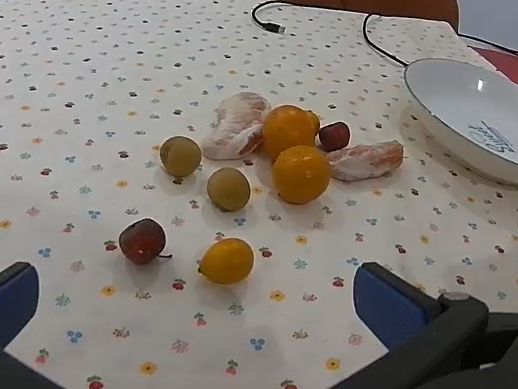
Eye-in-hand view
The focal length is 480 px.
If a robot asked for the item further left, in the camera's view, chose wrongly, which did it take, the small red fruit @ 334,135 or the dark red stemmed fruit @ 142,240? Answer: the small red fruit
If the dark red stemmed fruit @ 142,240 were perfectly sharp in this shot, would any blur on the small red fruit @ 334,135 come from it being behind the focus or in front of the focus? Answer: behind the focus
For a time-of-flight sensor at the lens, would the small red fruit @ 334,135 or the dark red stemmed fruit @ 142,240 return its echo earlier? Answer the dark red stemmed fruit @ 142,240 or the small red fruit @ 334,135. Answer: the dark red stemmed fruit
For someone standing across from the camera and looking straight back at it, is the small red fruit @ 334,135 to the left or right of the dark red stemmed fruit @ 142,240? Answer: left
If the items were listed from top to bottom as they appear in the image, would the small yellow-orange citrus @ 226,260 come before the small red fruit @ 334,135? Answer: no
